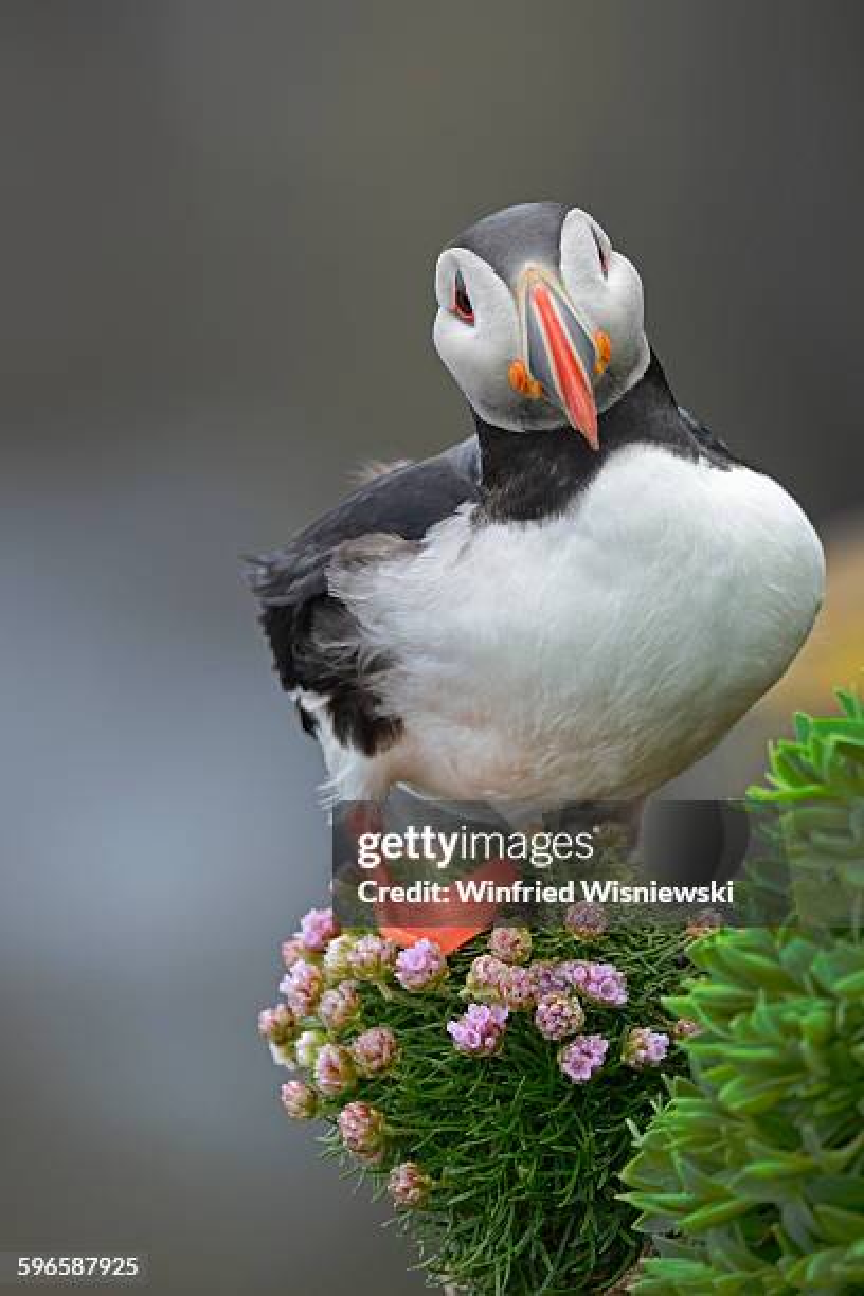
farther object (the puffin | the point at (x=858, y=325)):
the point at (x=858, y=325)
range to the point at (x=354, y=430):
97 centimeters
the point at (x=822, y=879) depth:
55 centimeters
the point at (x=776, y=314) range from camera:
97 centimeters
